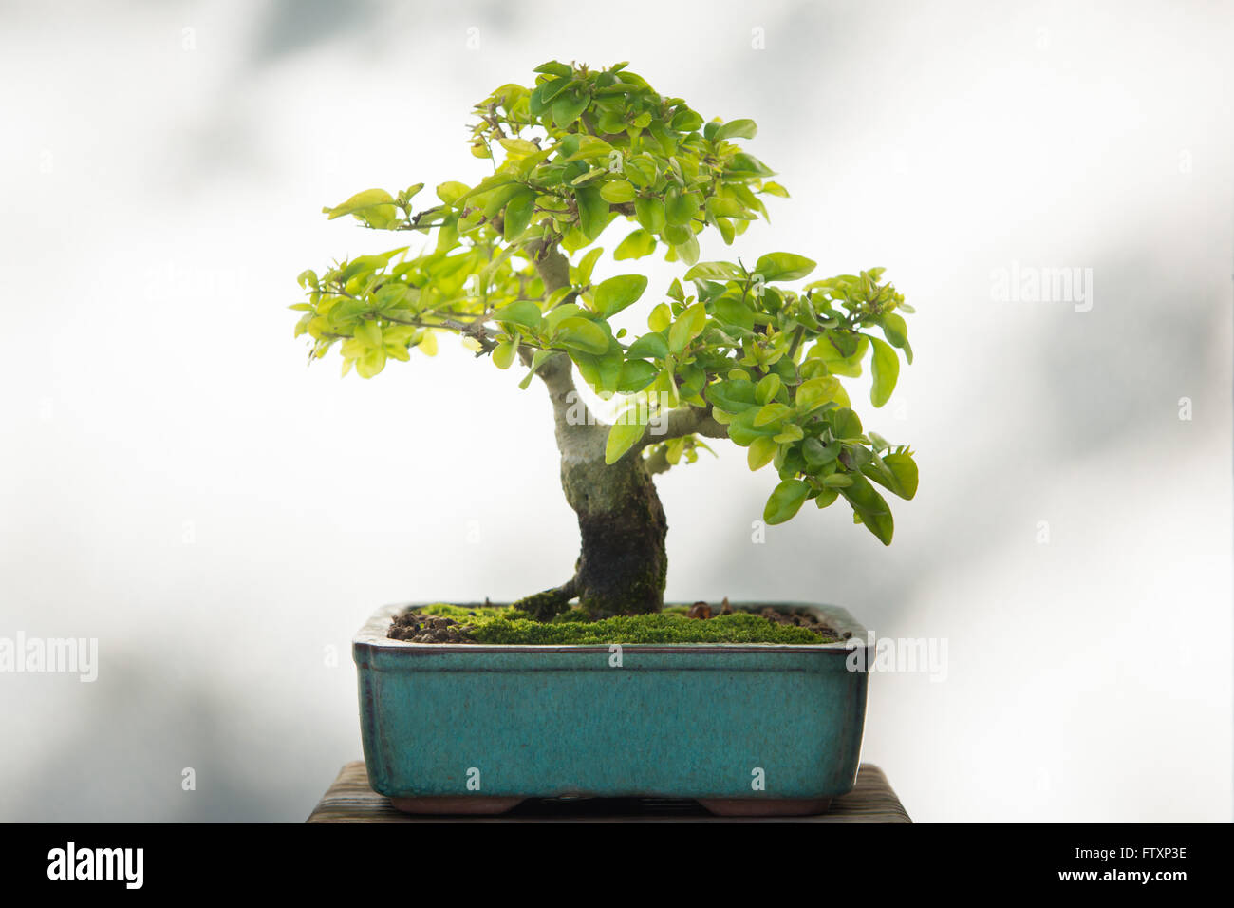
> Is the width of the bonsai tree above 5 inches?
Yes.
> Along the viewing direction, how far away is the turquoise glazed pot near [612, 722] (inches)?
25.5 inches.
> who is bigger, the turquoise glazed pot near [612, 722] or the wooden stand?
The wooden stand.
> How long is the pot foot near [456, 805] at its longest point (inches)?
2.0 inches.
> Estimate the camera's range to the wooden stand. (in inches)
26.2 inches.
